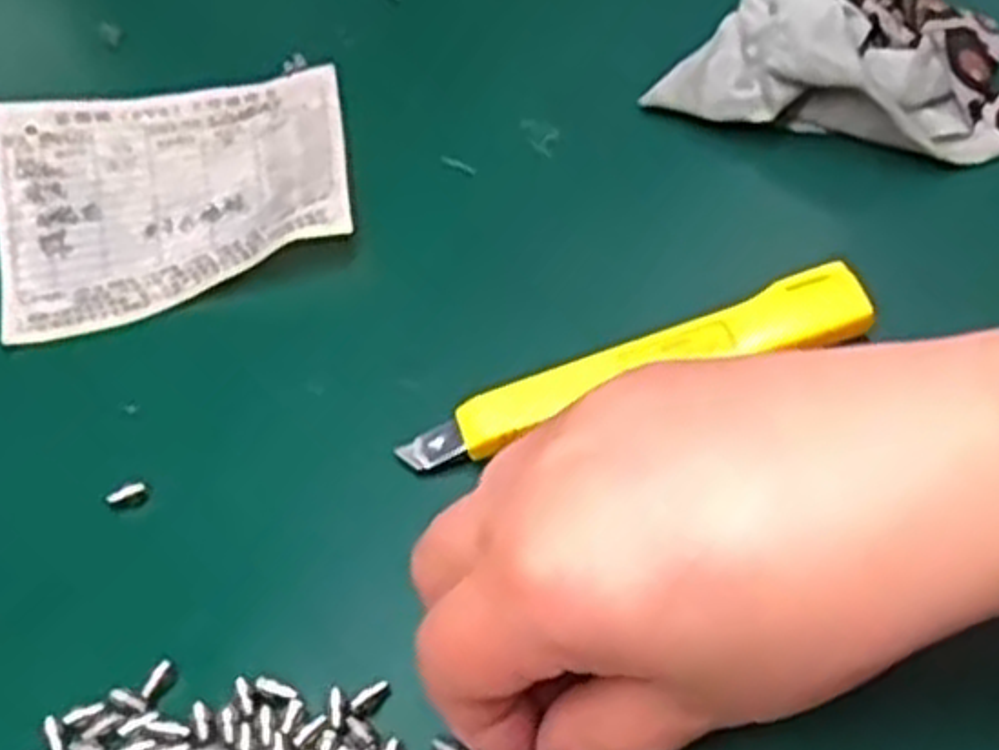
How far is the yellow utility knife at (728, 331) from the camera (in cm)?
33.2
